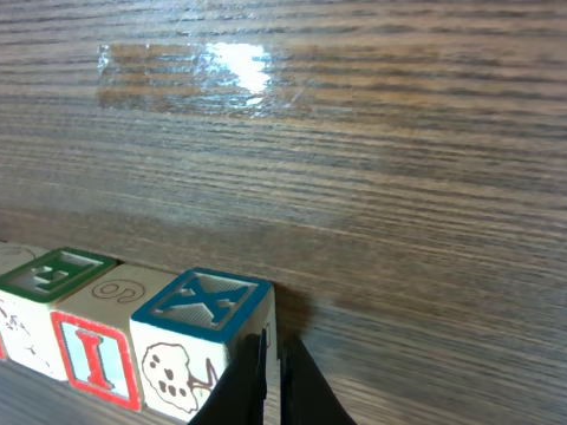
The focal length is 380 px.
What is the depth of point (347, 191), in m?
0.10
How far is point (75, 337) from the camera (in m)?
0.11
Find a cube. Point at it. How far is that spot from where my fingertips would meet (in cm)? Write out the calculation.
Where the fingertips would meet: at (272, 352), depth ≈ 9.5 cm
Cube: at (212, 307), depth ≈ 10.2 cm
Ahead = object depth − fingertip depth = 10.2 − 9.5 = 0.7 cm
Right of the fingertips ≈ -1.6 cm
Down from the fingertips ≈ -0.9 cm
Straight-line distance = √(ahead² + right² + down²) = √(0.7² + (-1.6)² + (-0.9)²) = 2.0 cm
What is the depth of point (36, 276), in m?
0.12
